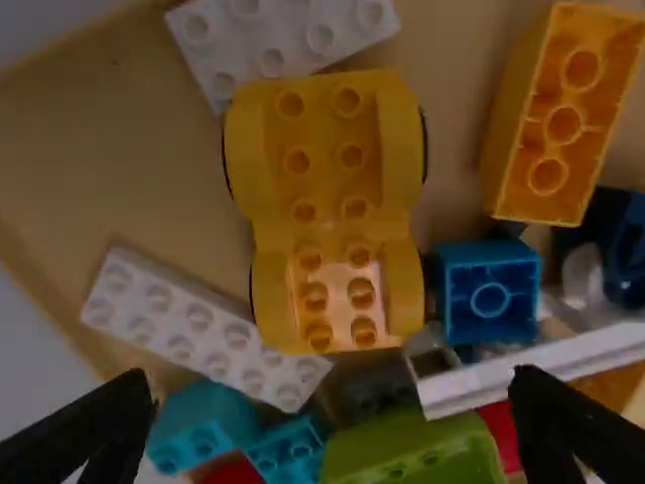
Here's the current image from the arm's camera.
Report the depth value at the orange-yellow brick @ (564, 115). Roughly is fine.

13cm.

How far does the camera sit from the blue brick @ (491, 294)? Roughly is fine.

14cm.

point (525, 450) or point (26, 371) nearer to camera

Point (525, 450).

What's the depth of point (104, 267) in this frame? Roughly is fine.

15cm.

Estimate depth: point (350, 301). Roughly is fine.

13cm.

How distant is the blue brick @ (491, 294) from the orange-yellow brick @ (564, 115)? Roughly is fine.

6cm.

Is point (88, 100) more distant from the camera than 30cm? (yes/no)

No.

